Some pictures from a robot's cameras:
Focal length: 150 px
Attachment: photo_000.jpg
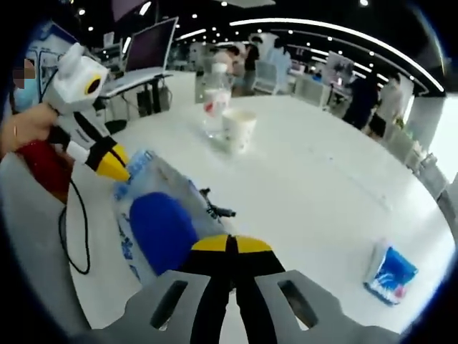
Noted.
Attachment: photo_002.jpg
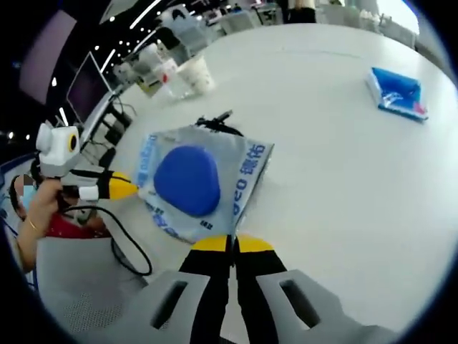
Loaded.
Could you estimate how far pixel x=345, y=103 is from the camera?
16.0 centimetres
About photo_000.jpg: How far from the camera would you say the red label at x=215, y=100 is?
29.5 centimetres
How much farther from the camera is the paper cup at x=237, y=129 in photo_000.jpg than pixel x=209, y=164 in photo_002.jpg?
12.2 centimetres
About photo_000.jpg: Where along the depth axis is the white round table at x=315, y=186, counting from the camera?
25.8 centimetres
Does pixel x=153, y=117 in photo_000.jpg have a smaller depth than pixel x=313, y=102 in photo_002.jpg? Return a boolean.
false
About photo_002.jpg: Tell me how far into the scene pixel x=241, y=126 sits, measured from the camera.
21.3 centimetres
